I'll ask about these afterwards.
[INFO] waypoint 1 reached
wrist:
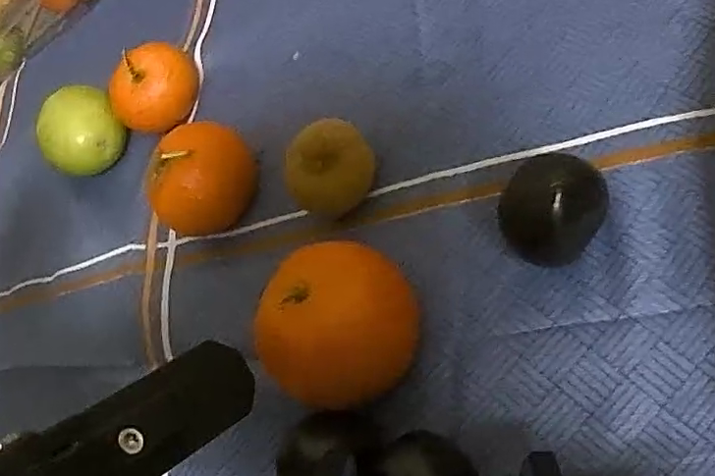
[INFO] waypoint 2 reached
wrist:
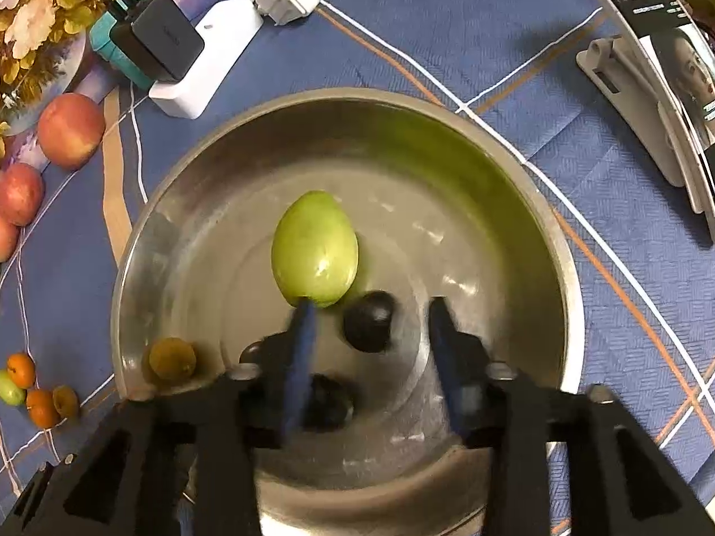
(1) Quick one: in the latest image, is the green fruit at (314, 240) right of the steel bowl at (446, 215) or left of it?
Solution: Left.
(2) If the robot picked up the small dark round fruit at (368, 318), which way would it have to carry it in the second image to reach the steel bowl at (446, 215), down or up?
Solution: Up.
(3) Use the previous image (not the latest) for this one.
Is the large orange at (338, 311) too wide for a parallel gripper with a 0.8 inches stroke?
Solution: Yes.
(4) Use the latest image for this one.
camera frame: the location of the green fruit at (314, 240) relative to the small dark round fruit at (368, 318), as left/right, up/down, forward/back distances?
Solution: Left: 0.9 inches / up: 1.3 inches / forward: 0.0 inches.
